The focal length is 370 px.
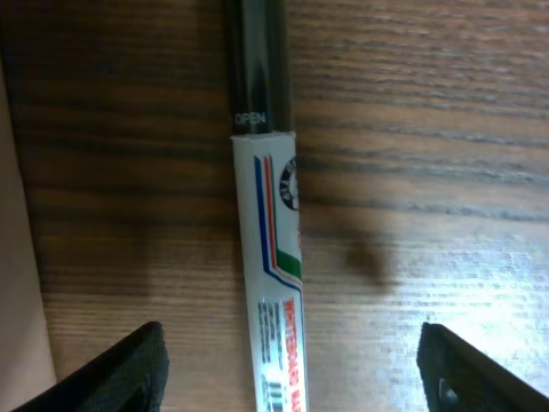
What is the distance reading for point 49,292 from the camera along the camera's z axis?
0.115 m

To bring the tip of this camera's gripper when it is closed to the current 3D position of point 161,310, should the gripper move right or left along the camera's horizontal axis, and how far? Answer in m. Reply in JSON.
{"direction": "left", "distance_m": 0.039}

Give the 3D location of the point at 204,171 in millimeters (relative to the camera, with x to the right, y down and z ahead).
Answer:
(-19, -10, 103)

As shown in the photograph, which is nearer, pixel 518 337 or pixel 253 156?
pixel 253 156

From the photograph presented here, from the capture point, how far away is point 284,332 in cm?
9.7

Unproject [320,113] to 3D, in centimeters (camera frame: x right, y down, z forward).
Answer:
(1.2, -2.4, 9.8)

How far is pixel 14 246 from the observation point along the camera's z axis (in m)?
0.100

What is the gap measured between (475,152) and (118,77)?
97 millimetres

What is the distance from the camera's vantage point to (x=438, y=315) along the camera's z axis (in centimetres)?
11.2

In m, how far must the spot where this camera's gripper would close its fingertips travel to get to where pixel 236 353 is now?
0.031

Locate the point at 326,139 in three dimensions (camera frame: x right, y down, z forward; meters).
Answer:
(0.014, -0.018, 0.099)

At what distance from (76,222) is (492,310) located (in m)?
0.127

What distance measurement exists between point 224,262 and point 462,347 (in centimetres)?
6.5

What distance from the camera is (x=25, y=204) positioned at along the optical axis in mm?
108

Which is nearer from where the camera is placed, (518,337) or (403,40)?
(403,40)

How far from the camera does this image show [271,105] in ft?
0.282

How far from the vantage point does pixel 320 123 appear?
0.098 meters

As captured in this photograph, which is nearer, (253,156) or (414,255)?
(253,156)

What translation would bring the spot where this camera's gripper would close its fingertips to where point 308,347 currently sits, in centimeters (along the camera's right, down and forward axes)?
(0.6, 1.0, 2.1)

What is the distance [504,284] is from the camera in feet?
0.355

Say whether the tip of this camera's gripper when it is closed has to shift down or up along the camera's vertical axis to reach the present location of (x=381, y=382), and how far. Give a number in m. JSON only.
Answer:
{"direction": "down", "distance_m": 0.023}

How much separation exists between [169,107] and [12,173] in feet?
0.148

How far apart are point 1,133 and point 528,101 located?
0.137m

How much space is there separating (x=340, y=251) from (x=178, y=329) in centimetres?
5.5

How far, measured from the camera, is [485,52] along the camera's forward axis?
9.2cm
